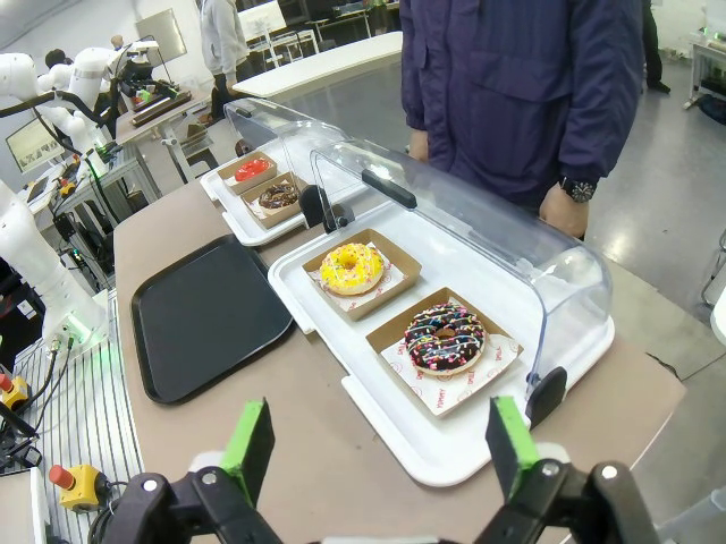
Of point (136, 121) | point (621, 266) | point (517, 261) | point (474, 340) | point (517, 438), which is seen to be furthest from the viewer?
point (136, 121)

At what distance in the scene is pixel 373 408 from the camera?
0.43 m

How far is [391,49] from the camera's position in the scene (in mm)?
1921

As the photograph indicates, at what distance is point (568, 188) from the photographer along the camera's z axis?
0.61 m

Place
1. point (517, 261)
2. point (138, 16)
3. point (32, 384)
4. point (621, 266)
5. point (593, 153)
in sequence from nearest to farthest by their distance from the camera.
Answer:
1. point (517, 261)
2. point (593, 153)
3. point (32, 384)
4. point (621, 266)
5. point (138, 16)

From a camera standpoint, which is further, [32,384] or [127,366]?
[32,384]

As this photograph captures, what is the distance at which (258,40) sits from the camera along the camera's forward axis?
12.208 feet

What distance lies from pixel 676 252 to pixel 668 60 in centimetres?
373.5

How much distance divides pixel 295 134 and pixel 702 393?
137.6 centimetres

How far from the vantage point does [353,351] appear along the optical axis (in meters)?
0.51

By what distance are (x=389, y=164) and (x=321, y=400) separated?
0.972 ft

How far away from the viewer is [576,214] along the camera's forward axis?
0.65m

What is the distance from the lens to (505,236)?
34.5 cm

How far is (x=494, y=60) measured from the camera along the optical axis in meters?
0.58

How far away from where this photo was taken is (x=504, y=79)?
0.58 metres

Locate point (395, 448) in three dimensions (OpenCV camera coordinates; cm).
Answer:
(3.2, 16.8, 38.6)

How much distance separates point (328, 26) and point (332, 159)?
4.83 meters

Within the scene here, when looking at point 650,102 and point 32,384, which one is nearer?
point 32,384

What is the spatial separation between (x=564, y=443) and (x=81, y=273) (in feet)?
8.08

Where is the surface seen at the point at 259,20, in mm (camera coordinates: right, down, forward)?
(-1018, -2531, 3344)

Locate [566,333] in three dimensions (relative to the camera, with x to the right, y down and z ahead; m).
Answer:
(0.187, 0.049, 0.344)

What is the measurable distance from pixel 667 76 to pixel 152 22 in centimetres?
630.9

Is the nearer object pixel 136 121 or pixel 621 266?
pixel 621 266
